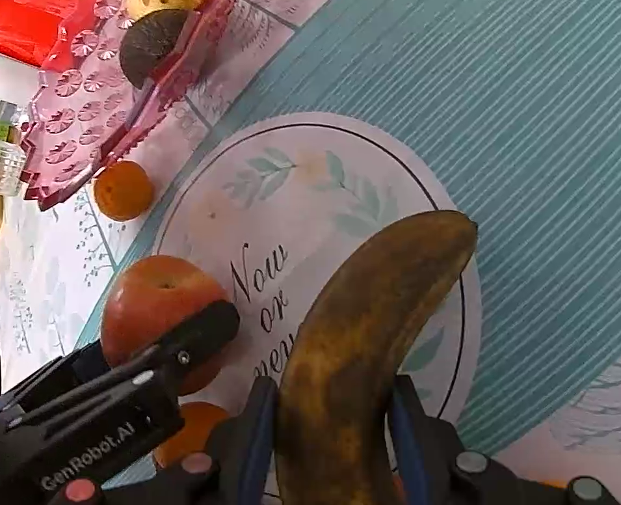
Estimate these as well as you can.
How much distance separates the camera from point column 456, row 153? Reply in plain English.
15.4 centimetres.
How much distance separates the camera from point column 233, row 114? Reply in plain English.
22.6 centimetres.
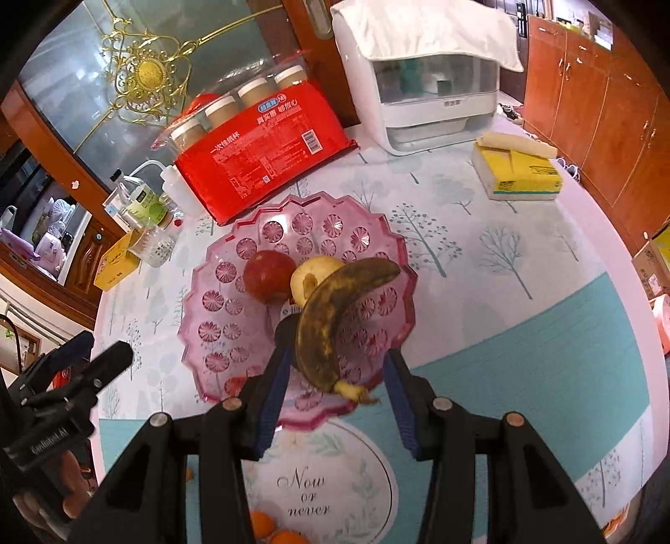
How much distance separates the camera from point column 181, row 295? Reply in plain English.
39.2 centimetres.
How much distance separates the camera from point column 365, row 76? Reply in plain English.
27.4 centimetres.
